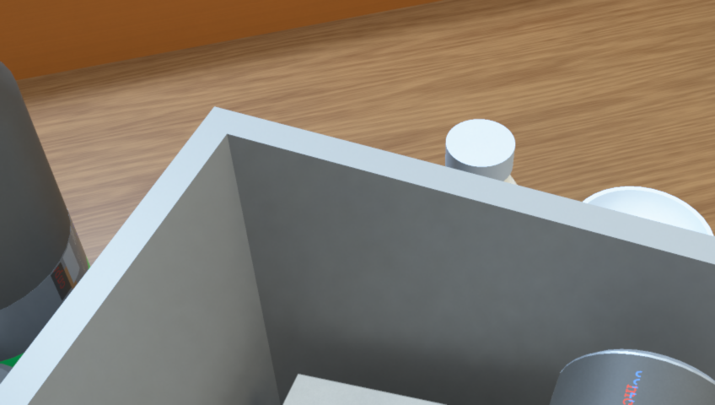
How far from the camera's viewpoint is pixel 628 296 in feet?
1.128

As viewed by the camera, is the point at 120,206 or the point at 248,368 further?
the point at 120,206

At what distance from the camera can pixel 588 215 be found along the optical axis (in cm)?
33.3

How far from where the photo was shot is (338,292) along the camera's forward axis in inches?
16.46

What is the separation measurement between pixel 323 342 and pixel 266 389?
5.8 centimetres

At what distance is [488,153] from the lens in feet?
1.324

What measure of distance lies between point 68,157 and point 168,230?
37.1 centimetres

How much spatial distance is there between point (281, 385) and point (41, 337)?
21.3cm

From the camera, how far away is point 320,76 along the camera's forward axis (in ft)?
2.417

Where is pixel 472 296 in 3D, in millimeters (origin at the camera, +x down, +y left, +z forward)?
(38, -47, 381)

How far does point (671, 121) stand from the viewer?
2.246 ft

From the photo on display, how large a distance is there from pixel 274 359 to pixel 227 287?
0.090 m

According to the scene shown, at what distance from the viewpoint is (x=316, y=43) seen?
2.511 feet

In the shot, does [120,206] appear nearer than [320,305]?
No

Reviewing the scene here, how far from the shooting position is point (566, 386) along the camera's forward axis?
12.78 inches

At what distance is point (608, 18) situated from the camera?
0.772 metres

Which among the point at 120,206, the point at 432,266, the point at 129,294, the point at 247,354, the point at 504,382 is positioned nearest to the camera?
the point at 129,294

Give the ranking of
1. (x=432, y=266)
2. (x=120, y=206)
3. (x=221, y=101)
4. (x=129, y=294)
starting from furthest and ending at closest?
1. (x=221, y=101)
2. (x=120, y=206)
3. (x=432, y=266)
4. (x=129, y=294)

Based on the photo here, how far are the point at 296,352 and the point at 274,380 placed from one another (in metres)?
0.038

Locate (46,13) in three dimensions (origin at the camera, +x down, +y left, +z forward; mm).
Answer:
(-144, 237, 714)

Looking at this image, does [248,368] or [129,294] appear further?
[248,368]

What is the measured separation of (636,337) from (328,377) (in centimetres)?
17.4

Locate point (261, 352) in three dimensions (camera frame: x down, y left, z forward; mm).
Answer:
(75, 48, 471)
